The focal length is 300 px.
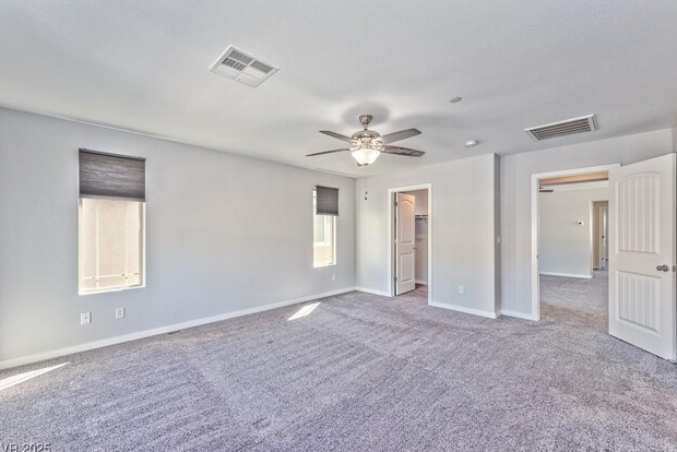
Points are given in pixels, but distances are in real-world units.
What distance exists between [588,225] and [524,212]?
5516mm

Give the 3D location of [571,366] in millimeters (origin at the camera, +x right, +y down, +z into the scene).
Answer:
(2300, 1385, 2958)

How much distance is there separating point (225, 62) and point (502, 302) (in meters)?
4.89

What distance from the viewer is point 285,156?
479cm

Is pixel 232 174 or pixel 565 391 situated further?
pixel 232 174

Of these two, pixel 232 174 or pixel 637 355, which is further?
pixel 232 174

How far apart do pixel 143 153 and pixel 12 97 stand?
3.90 feet

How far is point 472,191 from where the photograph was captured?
191 inches

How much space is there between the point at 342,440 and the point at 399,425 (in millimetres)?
419

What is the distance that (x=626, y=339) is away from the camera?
3.54m

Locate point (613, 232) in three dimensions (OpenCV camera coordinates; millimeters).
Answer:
(3458, 76, 3790)

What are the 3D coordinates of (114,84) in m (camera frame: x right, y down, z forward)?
(-1.83, -1.15, 2.46)

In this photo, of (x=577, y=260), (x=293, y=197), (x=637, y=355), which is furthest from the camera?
(x=577, y=260)

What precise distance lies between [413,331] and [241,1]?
151 inches

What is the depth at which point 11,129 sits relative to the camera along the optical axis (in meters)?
2.98

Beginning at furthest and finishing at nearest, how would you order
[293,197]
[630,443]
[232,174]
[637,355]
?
[293,197], [232,174], [637,355], [630,443]

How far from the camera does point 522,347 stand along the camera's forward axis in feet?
11.2

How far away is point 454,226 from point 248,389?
3963 mm

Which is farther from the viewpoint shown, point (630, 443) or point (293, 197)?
point (293, 197)

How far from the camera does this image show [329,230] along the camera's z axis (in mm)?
6245

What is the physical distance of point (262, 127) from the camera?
3.44m

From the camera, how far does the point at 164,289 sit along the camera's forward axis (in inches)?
155

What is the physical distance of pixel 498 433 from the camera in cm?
198
